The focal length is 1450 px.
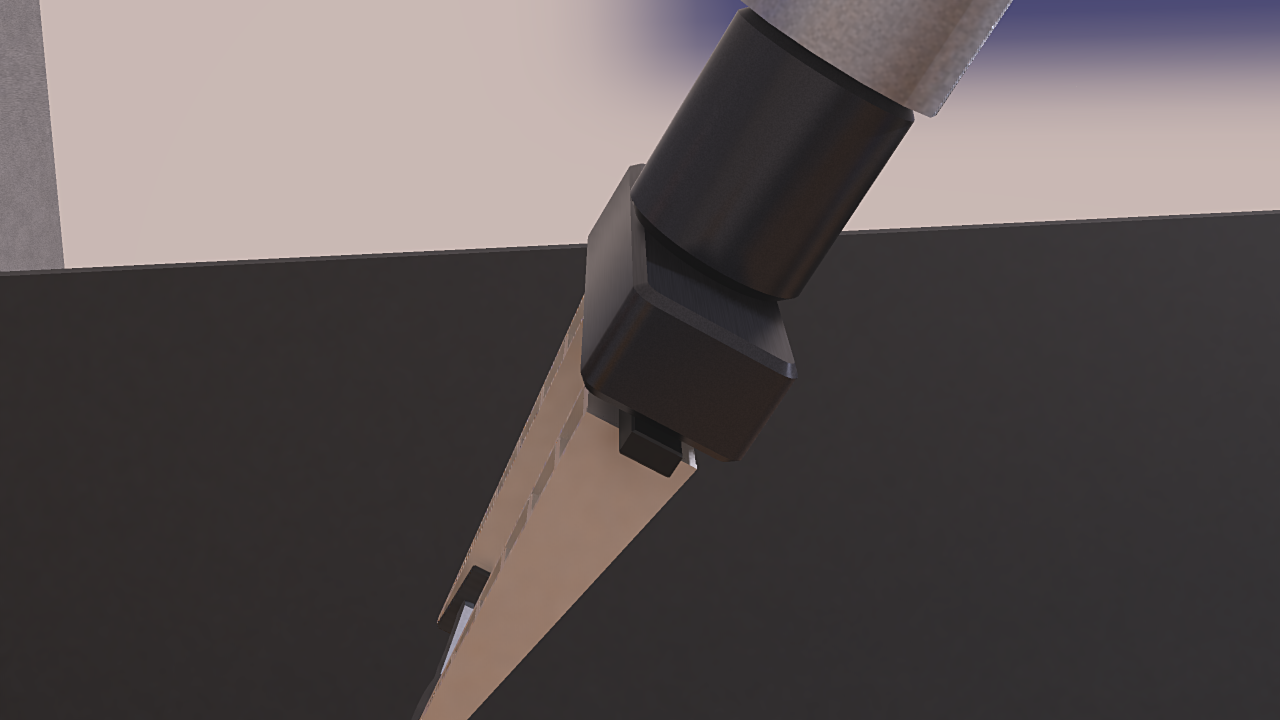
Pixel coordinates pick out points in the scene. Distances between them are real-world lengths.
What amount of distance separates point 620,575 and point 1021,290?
0.952 feet

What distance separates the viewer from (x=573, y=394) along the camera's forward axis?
0.366m

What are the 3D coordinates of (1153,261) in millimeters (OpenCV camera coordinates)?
(311, -60, 880)

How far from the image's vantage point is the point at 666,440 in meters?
0.290

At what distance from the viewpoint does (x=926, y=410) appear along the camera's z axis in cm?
85.8

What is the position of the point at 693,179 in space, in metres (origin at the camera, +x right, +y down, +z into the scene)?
(0.011, -0.038, 0.304)

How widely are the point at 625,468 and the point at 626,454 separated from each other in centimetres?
1.6

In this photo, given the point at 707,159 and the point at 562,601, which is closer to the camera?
the point at 707,159

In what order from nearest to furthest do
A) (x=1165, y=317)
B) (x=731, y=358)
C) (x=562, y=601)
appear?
(x=731, y=358) → (x=562, y=601) → (x=1165, y=317)

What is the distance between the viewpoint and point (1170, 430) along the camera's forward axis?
90.4cm

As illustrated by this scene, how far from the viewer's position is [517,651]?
1.088 ft

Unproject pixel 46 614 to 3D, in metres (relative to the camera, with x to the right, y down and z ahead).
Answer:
(-0.306, 0.131, 0.748)

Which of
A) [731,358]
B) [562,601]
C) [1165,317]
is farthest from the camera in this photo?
[1165,317]

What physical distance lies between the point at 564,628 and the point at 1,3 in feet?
15.580

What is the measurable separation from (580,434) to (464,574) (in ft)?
0.331

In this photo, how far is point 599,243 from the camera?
1.143 feet

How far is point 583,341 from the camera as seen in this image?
0.998 feet

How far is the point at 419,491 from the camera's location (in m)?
0.787

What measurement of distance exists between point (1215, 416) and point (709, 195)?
704mm

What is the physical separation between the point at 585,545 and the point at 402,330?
47.2cm

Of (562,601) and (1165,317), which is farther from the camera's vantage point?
(1165,317)

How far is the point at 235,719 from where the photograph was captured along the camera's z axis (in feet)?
2.570

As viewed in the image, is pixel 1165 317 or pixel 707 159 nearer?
pixel 707 159
